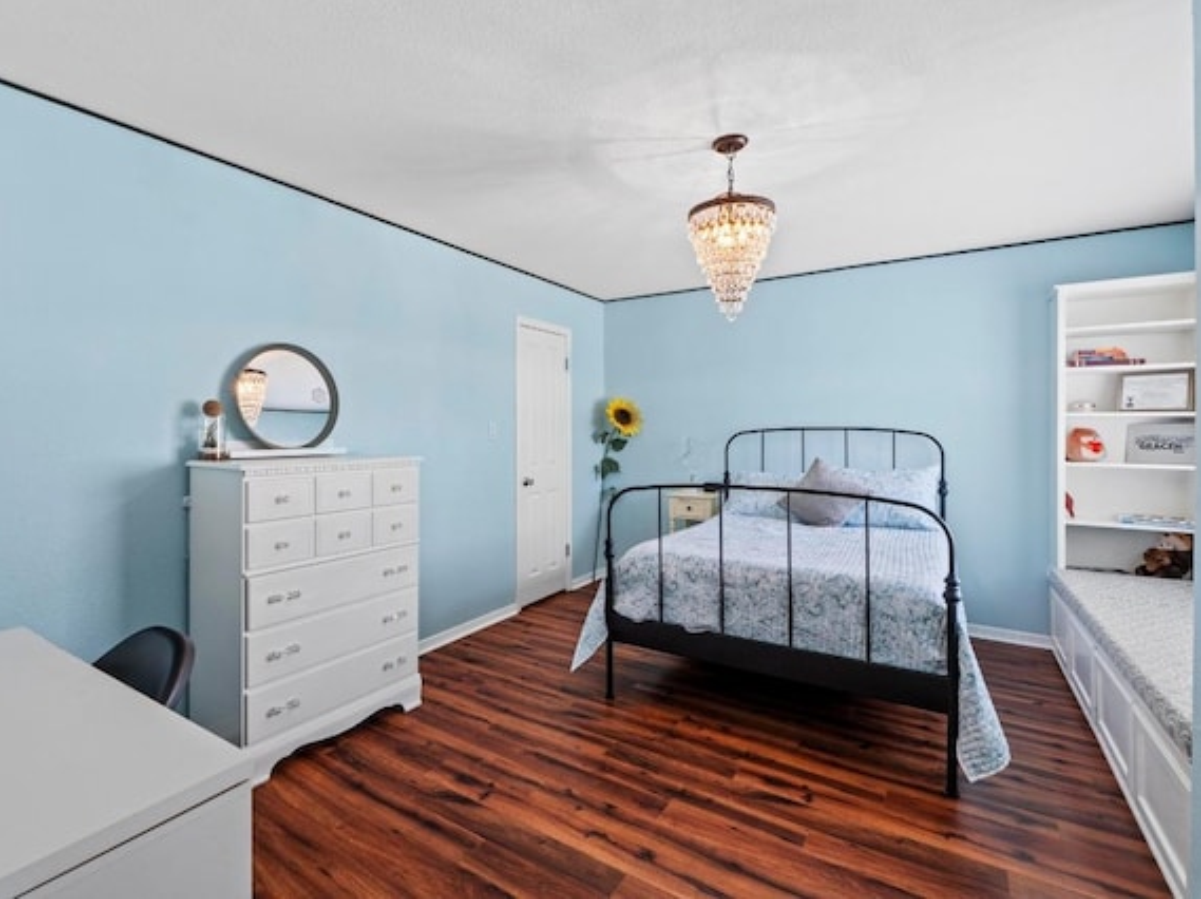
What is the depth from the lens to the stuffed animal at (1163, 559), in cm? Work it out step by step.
Opposite edges: (1134, 569), (1192, 569)
Actual span parallel to the image plane ≈ 31.5 cm
Span in pixels = 1192 − 1134 = 58 px
Focal length ≈ 590 px
Distance from the camera = focal length × actual span ÷ span in pixels = 590 × 31.5 ÷ 58 = 320.4 cm
